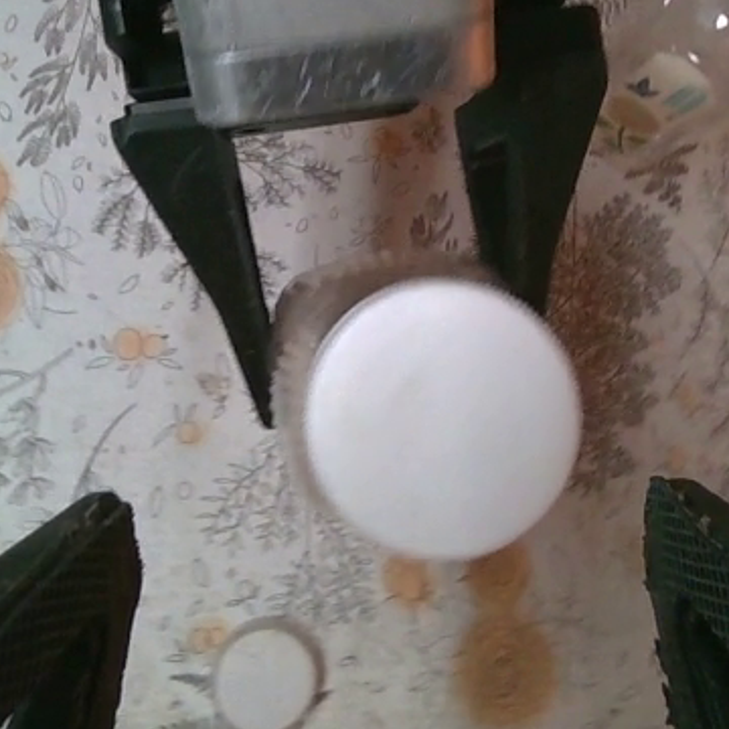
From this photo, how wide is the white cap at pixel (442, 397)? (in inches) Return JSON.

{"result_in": 1.5}

